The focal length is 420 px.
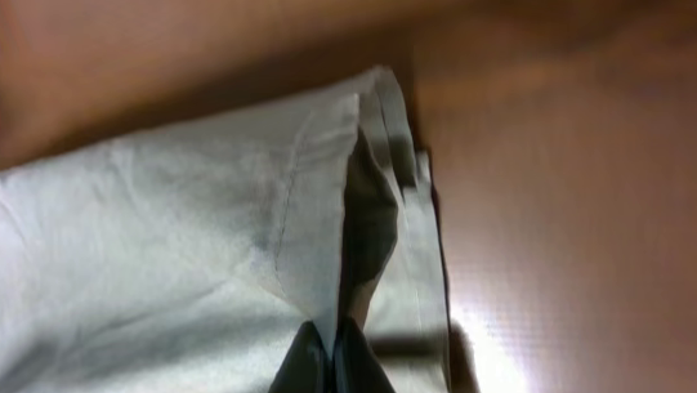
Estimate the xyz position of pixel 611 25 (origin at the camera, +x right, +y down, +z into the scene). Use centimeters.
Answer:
(12.0, -7.9, 19.7)

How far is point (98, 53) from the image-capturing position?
33.1 cm

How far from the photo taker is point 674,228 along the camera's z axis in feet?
0.641

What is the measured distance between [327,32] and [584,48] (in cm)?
13.6

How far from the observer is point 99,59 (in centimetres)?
33.2

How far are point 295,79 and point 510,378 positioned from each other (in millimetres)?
214

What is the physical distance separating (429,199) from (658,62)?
0.391ft

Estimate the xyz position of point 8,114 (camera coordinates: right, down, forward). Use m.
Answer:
(-0.334, -0.081, 0.390)

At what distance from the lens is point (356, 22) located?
0.800ft

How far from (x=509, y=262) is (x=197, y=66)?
0.240 m

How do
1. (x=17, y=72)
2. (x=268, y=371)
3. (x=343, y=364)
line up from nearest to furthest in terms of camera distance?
(x=343, y=364) → (x=268, y=371) → (x=17, y=72)

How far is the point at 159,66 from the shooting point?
30.7 centimetres

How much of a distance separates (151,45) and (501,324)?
0.305m

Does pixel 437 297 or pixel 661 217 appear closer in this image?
pixel 661 217

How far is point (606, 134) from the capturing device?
202mm

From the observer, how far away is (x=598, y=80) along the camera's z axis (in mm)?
201

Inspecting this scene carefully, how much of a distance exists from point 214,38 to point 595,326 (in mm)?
286

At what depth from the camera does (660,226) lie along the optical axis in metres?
0.197

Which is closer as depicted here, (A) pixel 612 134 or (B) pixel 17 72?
(A) pixel 612 134

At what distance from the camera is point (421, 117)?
0.235 metres

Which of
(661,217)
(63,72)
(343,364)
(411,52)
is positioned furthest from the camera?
(63,72)

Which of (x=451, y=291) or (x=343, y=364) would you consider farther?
(x=451, y=291)

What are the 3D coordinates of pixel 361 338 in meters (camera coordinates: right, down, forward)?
(0.002, 0.028, 0.081)
